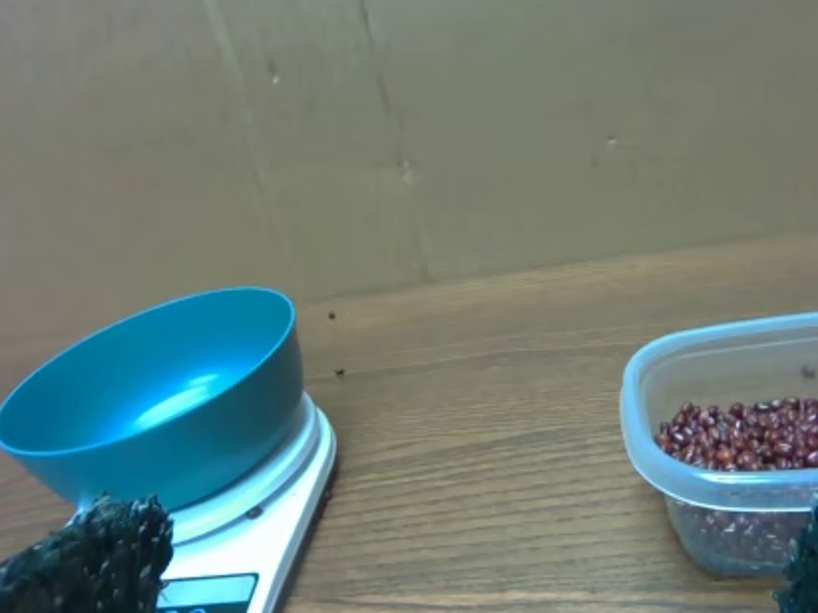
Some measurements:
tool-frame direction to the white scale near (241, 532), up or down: Down.
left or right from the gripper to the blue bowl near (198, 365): Left.
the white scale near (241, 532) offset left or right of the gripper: 131 millimeters to the left.
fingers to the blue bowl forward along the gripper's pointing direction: 314 millimeters.
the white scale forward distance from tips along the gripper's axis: 187 millimeters.
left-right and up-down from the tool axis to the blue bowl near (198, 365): 202 millimeters to the left and 155 millimeters down.
